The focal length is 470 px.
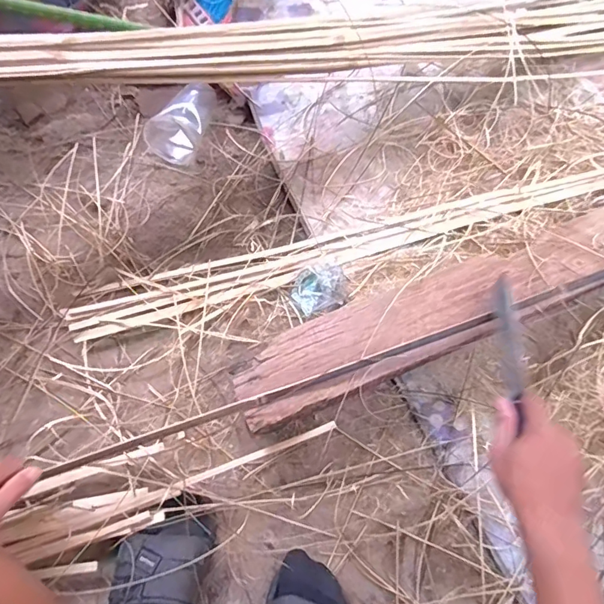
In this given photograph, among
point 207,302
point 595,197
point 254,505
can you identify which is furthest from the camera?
point 595,197

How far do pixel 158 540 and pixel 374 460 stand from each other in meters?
0.293

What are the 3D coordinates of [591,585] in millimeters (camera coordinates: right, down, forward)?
(239, 234, 389)

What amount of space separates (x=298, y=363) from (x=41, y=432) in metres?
0.369

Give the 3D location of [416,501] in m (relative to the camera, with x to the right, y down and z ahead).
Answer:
(0.153, 0.267, 0.632)

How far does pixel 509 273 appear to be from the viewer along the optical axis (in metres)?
0.670

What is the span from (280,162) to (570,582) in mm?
723

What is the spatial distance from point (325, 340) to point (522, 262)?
31.5cm

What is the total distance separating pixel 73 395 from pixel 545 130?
0.942 meters

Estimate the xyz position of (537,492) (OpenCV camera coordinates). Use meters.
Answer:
(0.228, 0.184, 0.456)

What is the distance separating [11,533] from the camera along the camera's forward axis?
59.2 centimetres

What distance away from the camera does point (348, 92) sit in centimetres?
93.5

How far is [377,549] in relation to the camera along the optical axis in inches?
24.14

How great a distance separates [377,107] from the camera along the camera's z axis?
916mm

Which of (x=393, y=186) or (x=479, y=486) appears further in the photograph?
(x=393, y=186)

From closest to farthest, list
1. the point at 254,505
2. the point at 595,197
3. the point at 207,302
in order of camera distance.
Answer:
the point at 254,505 → the point at 207,302 → the point at 595,197

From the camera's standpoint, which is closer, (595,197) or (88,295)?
(88,295)

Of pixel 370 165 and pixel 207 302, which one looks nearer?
pixel 207 302

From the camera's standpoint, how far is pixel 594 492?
618 millimetres

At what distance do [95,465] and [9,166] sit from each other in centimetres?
54.5

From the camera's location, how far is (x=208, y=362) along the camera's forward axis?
704mm

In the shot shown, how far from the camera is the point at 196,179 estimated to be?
0.835m

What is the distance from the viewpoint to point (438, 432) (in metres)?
0.657
